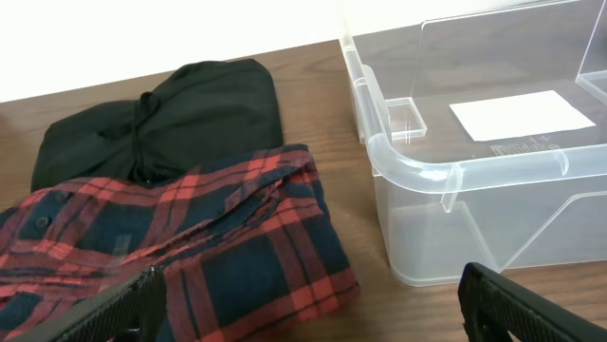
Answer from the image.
[INFO] camera depth of the spot at <570, 298>: 20.8 centimeters
[INFO] the spot at <487, 236>/the spot at <104, 54> farther from lens: the spot at <104, 54>
[INFO] lens-to-spot at <215, 25> distance: 53.5 centimeters
[INFO] measured distance the spot at <408, 136> to the spot at <570, 298>: 19.5 centimeters
[INFO] the spot at <424, 64> depth estimate: 36.0 centimeters
[INFO] estimated depth of the spot at <408, 136>: 34.2 centimeters
